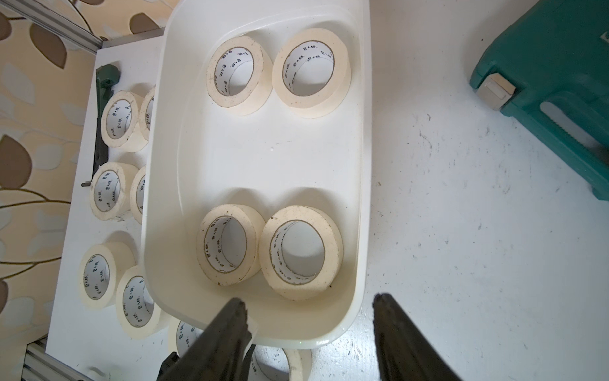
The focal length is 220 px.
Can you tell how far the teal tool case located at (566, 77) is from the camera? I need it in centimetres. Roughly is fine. approx. 21 centimetres
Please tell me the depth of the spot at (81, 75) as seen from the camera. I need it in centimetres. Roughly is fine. approx. 59 centimetres
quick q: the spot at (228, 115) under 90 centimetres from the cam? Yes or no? yes
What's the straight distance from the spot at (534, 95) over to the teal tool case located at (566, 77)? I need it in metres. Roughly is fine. approx. 0.03 metres
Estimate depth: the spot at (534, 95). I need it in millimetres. approx. 223 millimetres
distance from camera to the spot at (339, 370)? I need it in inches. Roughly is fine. approx. 12 inches
